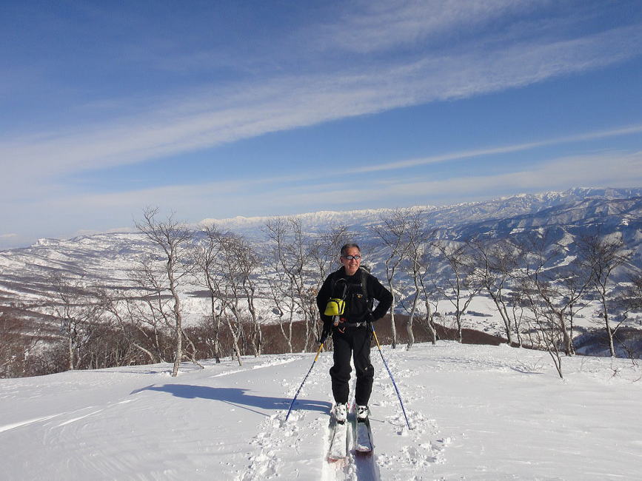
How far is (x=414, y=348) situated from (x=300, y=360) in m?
8.00

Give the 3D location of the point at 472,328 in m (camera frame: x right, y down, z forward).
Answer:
(27.36, 15.89, 61.00)

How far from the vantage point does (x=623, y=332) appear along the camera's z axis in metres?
36.7

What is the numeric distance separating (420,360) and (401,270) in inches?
503

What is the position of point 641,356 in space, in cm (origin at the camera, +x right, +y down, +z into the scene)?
(3009, 1088, 3161)

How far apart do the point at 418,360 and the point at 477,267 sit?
21.3 m

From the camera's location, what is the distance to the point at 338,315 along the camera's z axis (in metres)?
4.64

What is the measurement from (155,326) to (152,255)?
1027 cm

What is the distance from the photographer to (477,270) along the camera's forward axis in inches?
1150

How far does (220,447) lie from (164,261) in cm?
1858

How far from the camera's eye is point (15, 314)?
41.2 m

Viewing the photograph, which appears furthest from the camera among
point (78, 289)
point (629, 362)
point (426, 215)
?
point (78, 289)

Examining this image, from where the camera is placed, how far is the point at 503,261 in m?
22.6

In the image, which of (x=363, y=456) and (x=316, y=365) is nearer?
(x=363, y=456)

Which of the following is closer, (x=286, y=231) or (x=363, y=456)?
(x=363, y=456)

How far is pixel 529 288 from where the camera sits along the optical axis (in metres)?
13.7

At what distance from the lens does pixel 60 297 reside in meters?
29.9

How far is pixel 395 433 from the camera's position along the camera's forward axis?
14.1 feet

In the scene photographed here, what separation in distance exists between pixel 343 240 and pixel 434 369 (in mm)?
18626

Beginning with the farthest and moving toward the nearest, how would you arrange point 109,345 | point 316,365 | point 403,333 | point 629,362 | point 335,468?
1. point 403,333
2. point 109,345
3. point 629,362
4. point 316,365
5. point 335,468

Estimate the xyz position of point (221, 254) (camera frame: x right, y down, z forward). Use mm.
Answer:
(-7300, 1062, 24781)

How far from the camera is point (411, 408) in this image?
5301mm

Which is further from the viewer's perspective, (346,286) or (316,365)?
(316,365)
